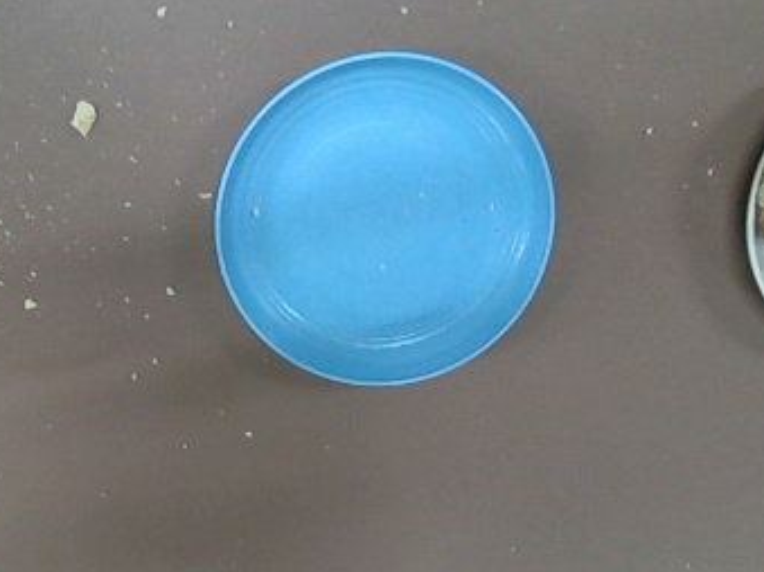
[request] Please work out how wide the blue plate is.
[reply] Around 7.8 inches.
